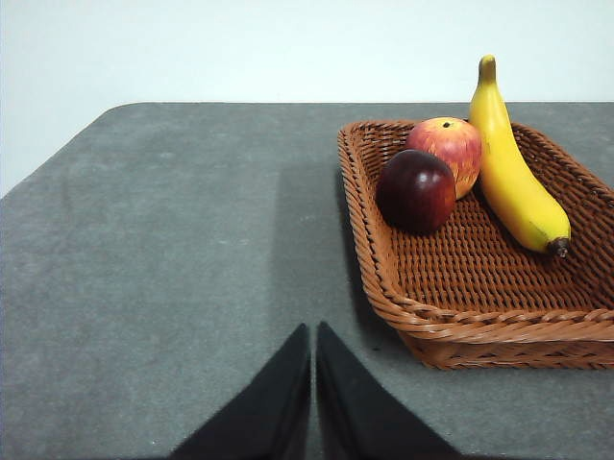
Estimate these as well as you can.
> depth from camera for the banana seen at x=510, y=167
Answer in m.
0.369 metres.
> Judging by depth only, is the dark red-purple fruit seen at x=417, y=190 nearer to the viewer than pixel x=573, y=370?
No.
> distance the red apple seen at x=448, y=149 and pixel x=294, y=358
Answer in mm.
308 millimetres.
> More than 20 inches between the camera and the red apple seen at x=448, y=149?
No.
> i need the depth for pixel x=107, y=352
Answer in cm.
26.7 centimetres.
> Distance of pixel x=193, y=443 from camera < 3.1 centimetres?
No.
